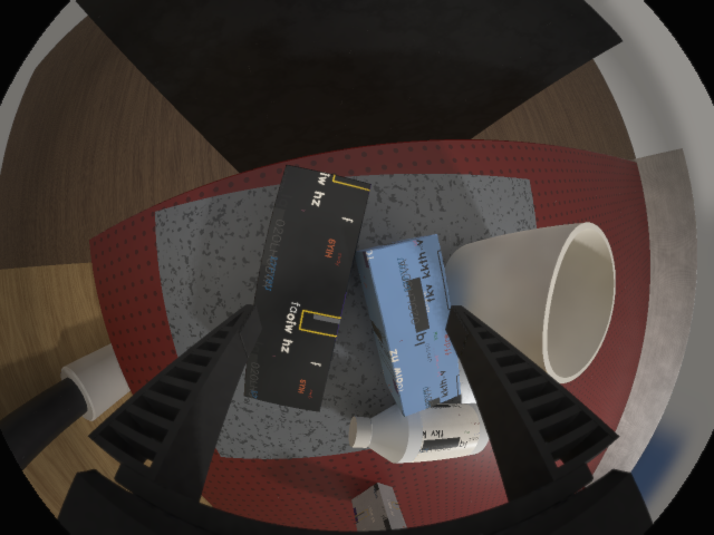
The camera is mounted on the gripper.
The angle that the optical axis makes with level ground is 81 degrees.
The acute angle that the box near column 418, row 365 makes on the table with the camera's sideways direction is 76 degrees.
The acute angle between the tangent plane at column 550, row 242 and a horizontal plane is 89 degrees.
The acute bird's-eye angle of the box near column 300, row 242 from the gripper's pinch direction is 77 degrees.
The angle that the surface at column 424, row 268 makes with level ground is 0 degrees.
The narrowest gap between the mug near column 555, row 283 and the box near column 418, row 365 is 0.6 inches.
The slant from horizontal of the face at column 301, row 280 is 0 degrees.
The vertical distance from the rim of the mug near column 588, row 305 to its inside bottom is 5.0 inches.
